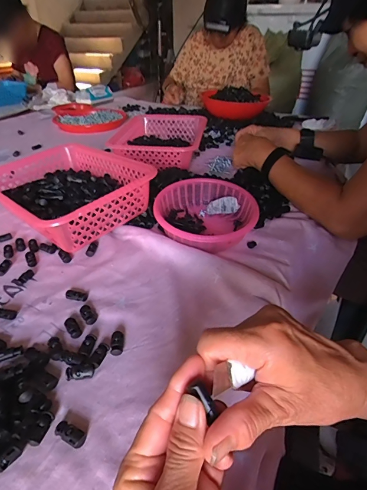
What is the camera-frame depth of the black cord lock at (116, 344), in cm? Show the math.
Edge pixels: (118, 330), (116, 356)
Real size across the view ≈ 2.9 cm
Size in the image = sqrt((118 - 116)^2 + (356 - 330)^2) = 26 px
Focal length ≈ 330 px
Distance = focal length * real size / size in the image = 330 * 2.9 / 26 = 36.8 cm
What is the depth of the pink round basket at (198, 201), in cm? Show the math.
Edge pixels: (153, 214), (259, 214)
Real size across the view ≈ 18.1 cm
Size in the image = 259 - 153 = 106 px
Distance = focal length * real size / size in the image = 330 * 18.1 / 106 = 56.3 cm
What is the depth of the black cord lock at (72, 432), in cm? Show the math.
Edge pixels: (57, 424), (84, 443)
Real size across the view ≈ 2.9 cm
Size in the image = sqrt((84 - 57)^2 + (443 - 424)^2) = 33 px
Distance = focal length * real size / size in the image = 330 * 2.9 / 33 = 29.0 cm
